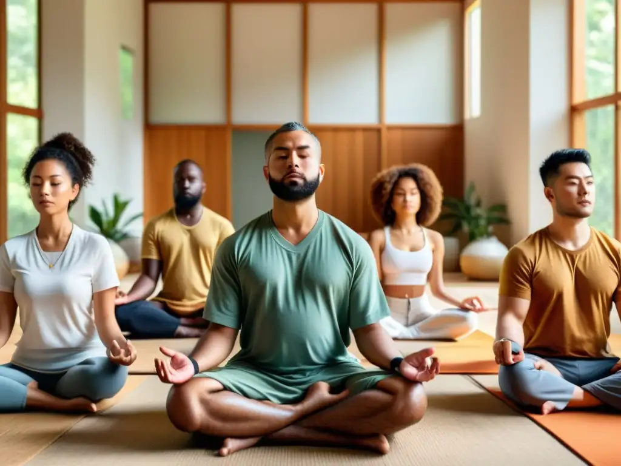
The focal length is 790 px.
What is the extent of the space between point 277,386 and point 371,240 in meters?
2.17

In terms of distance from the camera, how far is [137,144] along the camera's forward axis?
34.0 feet

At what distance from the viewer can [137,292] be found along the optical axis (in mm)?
4410

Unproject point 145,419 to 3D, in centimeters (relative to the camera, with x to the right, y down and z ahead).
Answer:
(-57, 65, 275)

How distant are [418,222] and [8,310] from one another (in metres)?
2.58

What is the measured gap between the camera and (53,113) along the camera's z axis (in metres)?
8.25

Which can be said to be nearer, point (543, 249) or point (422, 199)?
point (543, 249)

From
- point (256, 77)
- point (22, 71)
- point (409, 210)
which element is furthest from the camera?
point (256, 77)

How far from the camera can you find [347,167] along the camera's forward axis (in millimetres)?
10789

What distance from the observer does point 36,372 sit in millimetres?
2879

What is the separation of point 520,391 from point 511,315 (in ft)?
0.95

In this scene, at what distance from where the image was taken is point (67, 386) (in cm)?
282

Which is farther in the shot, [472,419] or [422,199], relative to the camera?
[422,199]

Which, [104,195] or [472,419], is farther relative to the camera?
[104,195]

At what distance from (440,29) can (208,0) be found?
313 centimetres

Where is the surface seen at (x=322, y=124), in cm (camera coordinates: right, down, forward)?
(16, -146, 1073)

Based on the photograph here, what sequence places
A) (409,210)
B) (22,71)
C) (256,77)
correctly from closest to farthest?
(409,210)
(22,71)
(256,77)

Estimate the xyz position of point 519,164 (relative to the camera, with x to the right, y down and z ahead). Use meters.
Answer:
(2.17, -0.72, 8.25)

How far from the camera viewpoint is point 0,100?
7.45 metres

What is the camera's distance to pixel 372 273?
8.48 feet

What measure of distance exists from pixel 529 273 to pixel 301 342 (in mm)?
964

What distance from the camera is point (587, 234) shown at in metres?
3.01

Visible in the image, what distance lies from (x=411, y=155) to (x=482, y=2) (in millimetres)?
2230
